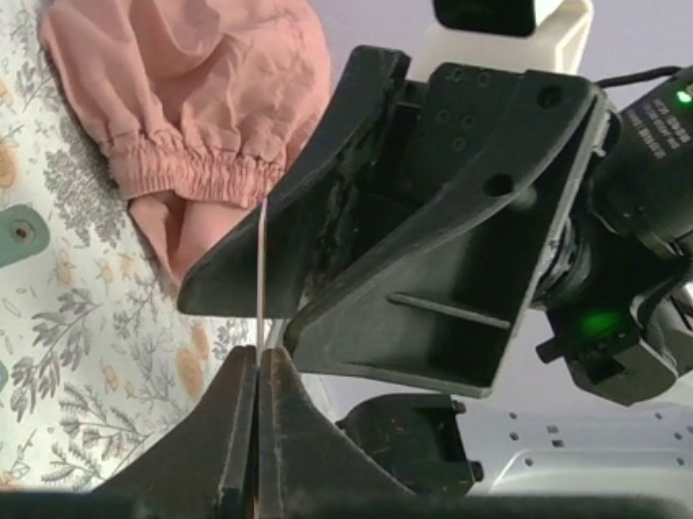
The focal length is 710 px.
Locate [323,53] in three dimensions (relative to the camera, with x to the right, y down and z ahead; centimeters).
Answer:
(-2.1, -16.9, 58.0)

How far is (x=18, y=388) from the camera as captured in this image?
0.294 m

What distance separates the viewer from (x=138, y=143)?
17.05 inches

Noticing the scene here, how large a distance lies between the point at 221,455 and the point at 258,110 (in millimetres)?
450

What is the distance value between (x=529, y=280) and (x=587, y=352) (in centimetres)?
13.0

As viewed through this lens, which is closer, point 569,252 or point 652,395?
point 569,252

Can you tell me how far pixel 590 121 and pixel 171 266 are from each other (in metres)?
0.337

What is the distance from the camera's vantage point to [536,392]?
805 millimetres

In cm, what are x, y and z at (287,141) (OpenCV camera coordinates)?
(-4.6, -8.8, 53.0)

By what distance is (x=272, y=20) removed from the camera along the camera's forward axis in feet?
1.690

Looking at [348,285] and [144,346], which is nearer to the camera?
[348,285]

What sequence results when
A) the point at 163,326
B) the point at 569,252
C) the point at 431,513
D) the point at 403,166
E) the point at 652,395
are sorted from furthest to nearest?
the point at 163,326 > the point at 652,395 > the point at 569,252 > the point at 403,166 > the point at 431,513

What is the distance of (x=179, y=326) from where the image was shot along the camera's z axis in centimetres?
48.3

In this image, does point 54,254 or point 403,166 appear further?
point 54,254

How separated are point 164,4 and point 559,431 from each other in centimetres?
39.2

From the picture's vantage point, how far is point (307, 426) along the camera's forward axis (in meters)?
0.098

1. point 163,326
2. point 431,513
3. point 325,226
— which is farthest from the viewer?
point 163,326

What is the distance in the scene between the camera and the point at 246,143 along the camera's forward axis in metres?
0.513

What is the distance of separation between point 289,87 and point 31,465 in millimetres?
333

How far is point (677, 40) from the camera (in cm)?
66.6

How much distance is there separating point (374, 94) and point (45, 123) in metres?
0.242

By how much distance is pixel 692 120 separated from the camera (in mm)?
276

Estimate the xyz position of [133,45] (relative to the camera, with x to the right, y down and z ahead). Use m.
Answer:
(-0.135, -0.135, 0.433)
